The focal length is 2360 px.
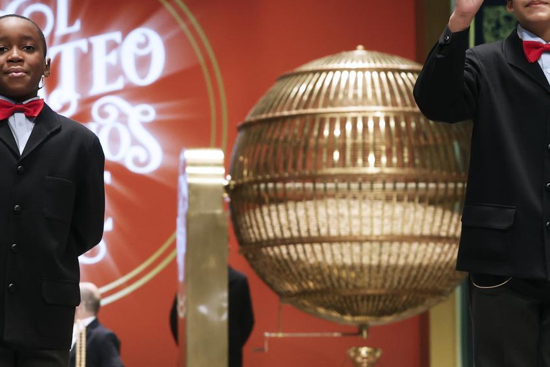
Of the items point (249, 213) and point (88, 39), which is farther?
point (88, 39)

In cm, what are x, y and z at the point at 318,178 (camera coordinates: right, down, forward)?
(15, -2, 817)

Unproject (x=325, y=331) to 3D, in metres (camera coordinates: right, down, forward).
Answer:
(0.31, 0.89, 14.34)

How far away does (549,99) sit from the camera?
16.5ft

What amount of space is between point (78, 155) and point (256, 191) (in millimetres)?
3109

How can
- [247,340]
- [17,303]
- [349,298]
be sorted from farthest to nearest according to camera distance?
[247,340] > [349,298] > [17,303]

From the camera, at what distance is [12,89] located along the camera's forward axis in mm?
5171

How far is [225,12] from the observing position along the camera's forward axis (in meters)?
14.5

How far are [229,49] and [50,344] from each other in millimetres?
9591

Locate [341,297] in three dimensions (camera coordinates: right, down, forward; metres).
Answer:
(0.24, 0.40, 8.39)

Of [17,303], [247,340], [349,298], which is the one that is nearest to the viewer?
[17,303]

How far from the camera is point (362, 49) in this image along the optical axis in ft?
29.5

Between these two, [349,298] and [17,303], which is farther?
[349,298]

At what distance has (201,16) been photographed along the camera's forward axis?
47.5 ft

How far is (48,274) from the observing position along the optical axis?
5022 mm

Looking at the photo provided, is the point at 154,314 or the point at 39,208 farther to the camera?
the point at 154,314

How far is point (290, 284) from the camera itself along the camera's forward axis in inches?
333

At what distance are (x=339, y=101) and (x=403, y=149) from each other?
363 millimetres

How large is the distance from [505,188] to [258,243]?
11.6 ft

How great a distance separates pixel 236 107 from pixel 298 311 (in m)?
1.30

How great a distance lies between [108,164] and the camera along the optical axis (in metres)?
14.2

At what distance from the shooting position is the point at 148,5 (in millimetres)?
14408

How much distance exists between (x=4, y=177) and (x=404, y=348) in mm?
9494
